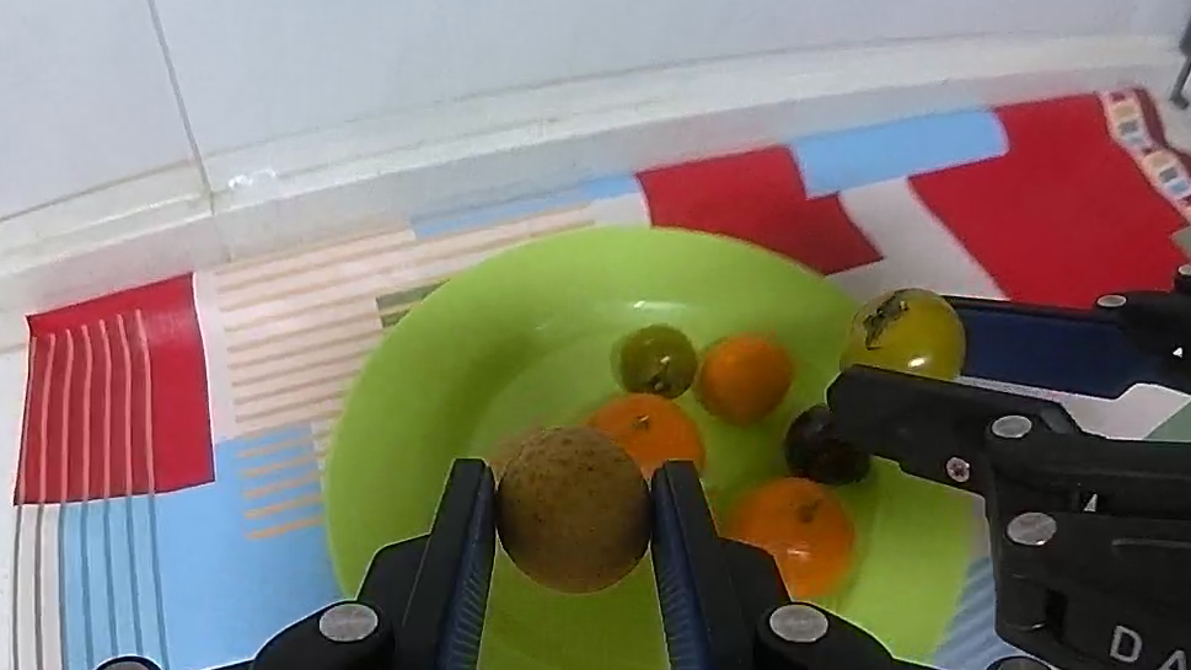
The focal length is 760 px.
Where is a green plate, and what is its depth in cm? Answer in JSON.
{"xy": [508, 350], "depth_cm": 28.3}
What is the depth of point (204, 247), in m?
0.297
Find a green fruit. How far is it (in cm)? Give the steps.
Pixel: (652, 363)
Edges: (615, 361), (697, 361)
Span in pixels = 697 - 615 = 82 px
Physical span ≈ 2.9 cm
Distance = focal length × physical span / span in pixels = 760 × 2.9 / 82 = 26.9 cm
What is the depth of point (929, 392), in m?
0.124
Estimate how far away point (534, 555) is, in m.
0.118
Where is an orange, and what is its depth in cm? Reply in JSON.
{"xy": [788, 518], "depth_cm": 20.6}
